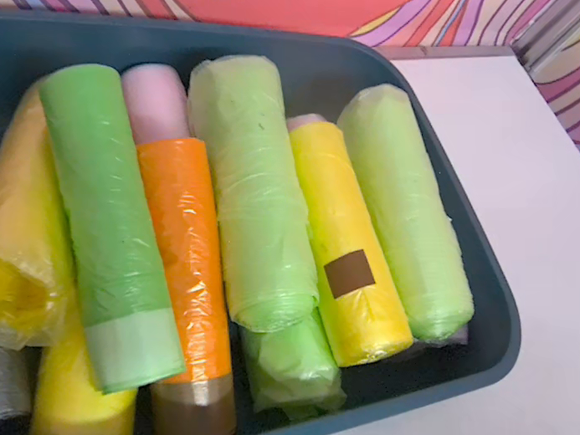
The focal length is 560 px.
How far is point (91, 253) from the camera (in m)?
0.260
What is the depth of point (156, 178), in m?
0.295
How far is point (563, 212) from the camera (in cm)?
53.5
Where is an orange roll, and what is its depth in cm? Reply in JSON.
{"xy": [196, 413], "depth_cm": 28.2}
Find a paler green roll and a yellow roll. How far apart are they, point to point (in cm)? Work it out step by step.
Paler green roll: at (234, 89), depth ≈ 32.6 cm
Yellow roll: at (363, 313), depth ≈ 29.7 cm
Difference across the image ≈ 13.4 cm
Depth difference = 32.6 − 29.7 = 2.9 cm
Distance = √(difference across the image² + depth difference²) = √(13.4² + 2.9²) = 13.7 cm
